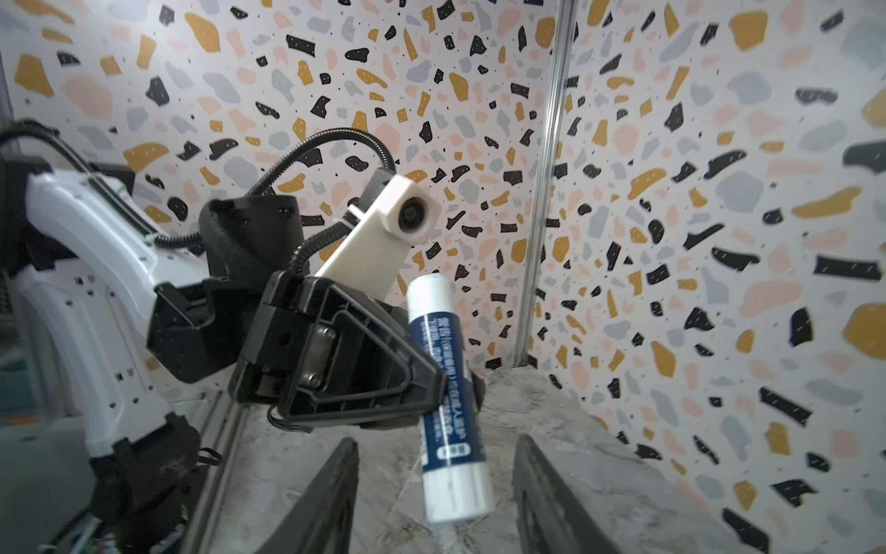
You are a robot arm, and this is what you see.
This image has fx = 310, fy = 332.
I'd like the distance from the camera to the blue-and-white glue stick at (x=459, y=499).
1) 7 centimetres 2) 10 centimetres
2
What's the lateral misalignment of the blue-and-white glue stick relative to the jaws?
1 centimetre right.
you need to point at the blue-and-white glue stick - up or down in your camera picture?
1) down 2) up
1
